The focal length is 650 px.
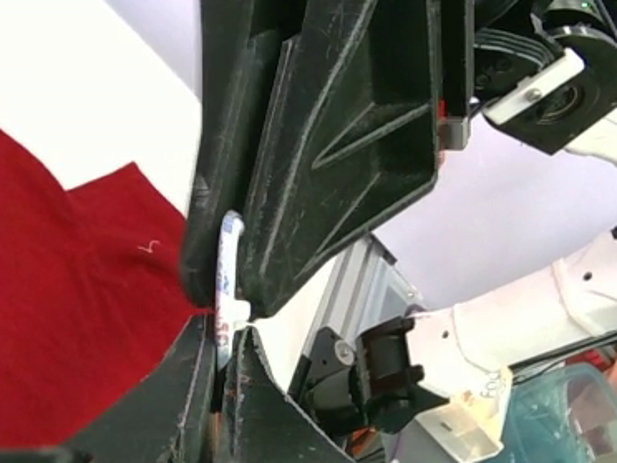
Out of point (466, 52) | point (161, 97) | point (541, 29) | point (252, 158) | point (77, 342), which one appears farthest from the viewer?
point (161, 97)

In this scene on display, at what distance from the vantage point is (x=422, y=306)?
91.4 cm

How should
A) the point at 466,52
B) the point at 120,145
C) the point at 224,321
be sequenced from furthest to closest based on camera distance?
1. the point at 120,145
2. the point at 466,52
3. the point at 224,321

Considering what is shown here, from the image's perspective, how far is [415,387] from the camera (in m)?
0.557

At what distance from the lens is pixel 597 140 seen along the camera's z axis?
0.328 m

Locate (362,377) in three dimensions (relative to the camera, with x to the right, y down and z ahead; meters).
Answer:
(0.049, 0.134, 0.600)

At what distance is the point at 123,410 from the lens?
0.089 m

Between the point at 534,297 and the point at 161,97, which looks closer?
the point at 534,297

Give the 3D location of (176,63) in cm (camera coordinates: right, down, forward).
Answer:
(-16.6, -21.0, 81.7)

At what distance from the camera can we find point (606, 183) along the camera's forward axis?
0.783m

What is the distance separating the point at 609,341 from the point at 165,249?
0.377m

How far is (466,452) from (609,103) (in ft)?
1.932

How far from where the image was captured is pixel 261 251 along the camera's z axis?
0.143 m

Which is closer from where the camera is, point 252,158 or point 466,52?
point 252,158

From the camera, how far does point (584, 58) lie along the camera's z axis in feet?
0.927

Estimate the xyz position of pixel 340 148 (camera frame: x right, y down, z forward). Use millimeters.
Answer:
(8, -21, 167)

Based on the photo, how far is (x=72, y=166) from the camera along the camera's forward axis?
586 millimetres

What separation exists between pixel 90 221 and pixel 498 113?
15.42 inches

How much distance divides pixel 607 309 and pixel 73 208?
0.431m

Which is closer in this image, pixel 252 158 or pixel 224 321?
pixel 224 321

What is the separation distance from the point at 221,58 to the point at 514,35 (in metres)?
0.152

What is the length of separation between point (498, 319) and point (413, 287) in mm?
407

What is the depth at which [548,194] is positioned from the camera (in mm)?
811
